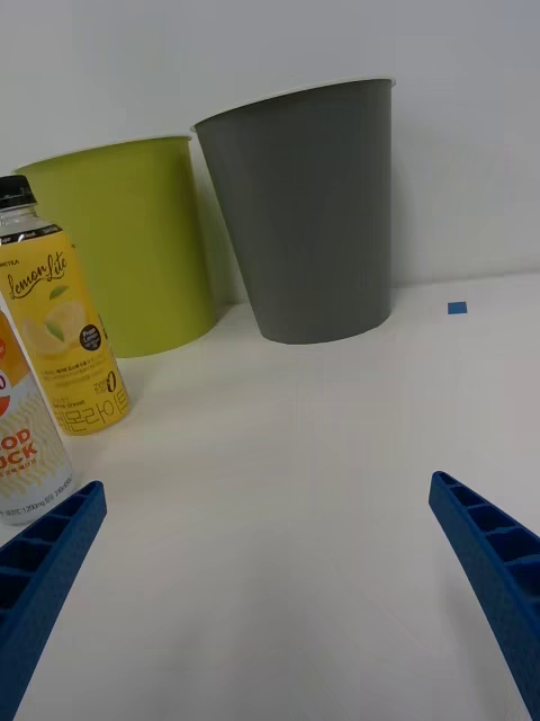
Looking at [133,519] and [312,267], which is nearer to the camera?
[133,519]

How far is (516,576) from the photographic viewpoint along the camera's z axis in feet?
0.321

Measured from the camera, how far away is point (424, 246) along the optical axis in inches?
22.20

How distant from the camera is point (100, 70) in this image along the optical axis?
1.805 ft

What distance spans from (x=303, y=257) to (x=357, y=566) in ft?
0.964

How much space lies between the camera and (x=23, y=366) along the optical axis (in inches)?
10.56

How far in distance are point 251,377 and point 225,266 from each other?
272 mm

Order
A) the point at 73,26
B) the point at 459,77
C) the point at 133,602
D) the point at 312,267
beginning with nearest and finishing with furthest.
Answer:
the point at 133,602 → the point at 312,267 → the point at 459,77 → the point at 73,26

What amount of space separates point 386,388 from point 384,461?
0.093 meters

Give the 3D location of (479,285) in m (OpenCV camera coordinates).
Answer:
(0.256, -0.092, 0.531)

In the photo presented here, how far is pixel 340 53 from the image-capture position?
0.490 meters

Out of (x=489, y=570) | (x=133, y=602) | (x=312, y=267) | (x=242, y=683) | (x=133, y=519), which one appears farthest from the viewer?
(x=312, y=267)

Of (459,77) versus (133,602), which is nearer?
(133,602)

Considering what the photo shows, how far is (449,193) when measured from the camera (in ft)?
1.736

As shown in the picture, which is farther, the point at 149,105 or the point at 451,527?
the point at 149,105

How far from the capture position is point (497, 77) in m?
0.468

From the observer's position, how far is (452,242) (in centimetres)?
55.4

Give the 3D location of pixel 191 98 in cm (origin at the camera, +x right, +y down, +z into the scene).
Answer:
(-9.5, -32.6, 54.3)

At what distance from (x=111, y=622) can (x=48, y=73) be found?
646 mm

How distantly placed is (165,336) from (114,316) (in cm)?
6.4

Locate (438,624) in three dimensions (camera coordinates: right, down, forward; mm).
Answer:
(67, 104, 173)

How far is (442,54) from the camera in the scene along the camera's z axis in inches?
18.50

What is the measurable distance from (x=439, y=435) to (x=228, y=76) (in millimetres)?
483
